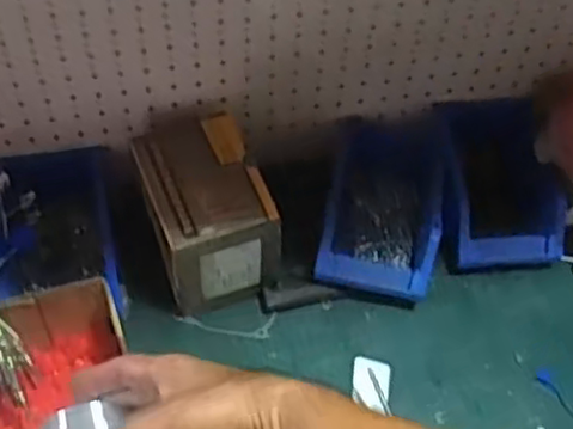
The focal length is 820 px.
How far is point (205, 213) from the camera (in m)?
0.777
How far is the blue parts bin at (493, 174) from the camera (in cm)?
88.6
